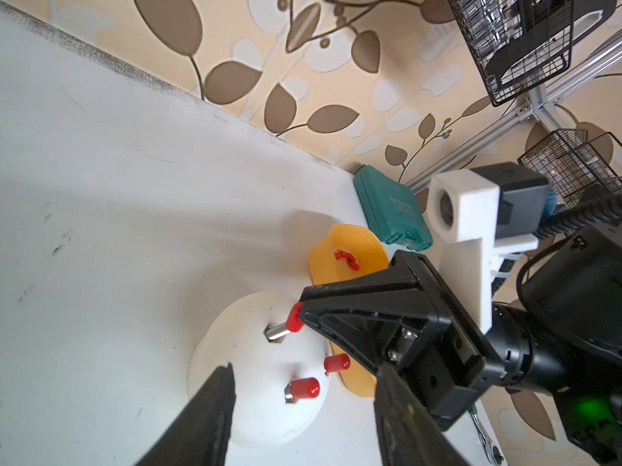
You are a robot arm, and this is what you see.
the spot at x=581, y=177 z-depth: 50.8 cm
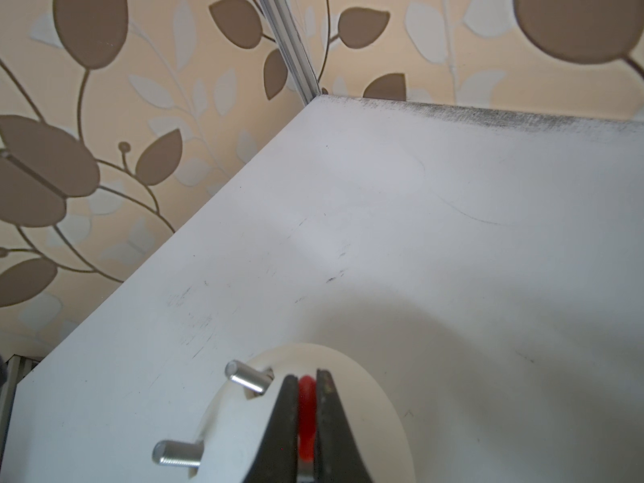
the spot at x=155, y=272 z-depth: 42.1 cm
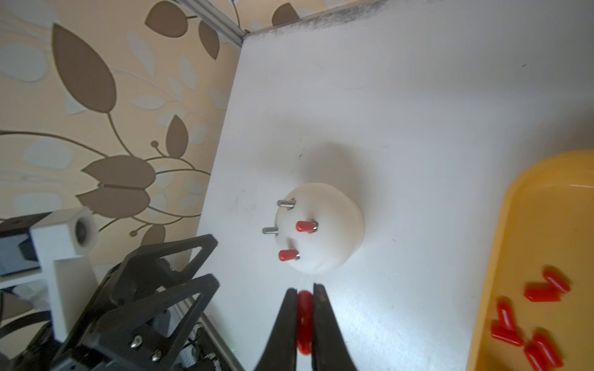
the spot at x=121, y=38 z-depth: 46.3 cm
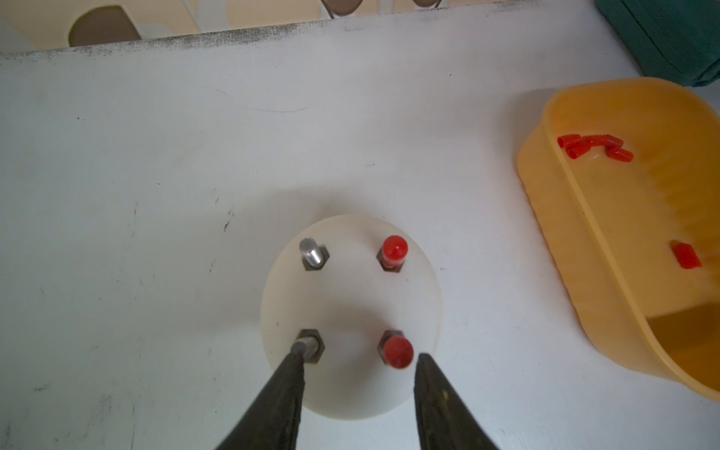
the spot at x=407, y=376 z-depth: 12.4 cm
